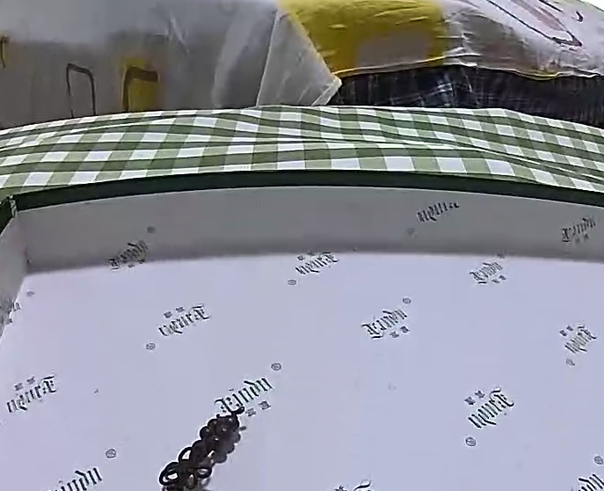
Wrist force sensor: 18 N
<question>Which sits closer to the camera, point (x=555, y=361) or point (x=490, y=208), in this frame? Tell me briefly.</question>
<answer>I'd say point (x=555, y=361).</answer>
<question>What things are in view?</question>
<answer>A white-lined box, a dark twisted object, green and white checkered fabric, and white and yellow patterned cloth.</answer>
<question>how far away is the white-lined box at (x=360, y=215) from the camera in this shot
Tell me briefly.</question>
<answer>It's roughly 22.0 centimeters from the lens.</answer>
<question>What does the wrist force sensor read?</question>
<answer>The wrist force sensor reads 18 N.</answer>
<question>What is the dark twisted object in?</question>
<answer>It is in the box with the white printed lining.</answer>
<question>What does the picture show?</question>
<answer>An open box with a white printed lining holds a small dark twisted object, with green checkered fabric and other patterned cloth behind it.</answer>
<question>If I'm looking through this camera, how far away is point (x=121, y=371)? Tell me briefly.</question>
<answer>Point (x=121, y=371) sits about 16.7 centimeters away.</answer>
